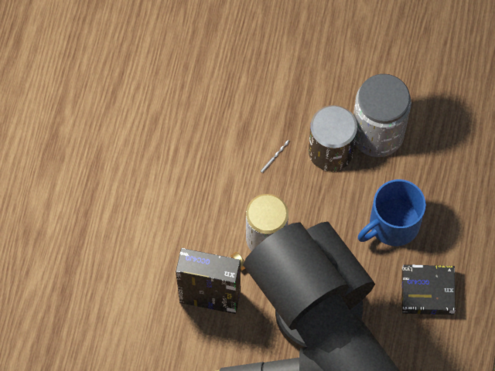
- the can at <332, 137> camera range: 2.68 metres.
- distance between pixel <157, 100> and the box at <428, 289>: 0.55 metres.
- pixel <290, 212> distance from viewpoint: 2.76 metres.
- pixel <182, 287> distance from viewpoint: 2.62 metres.
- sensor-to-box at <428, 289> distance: 2.68 metres.
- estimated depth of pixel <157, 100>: 2.83 metres.
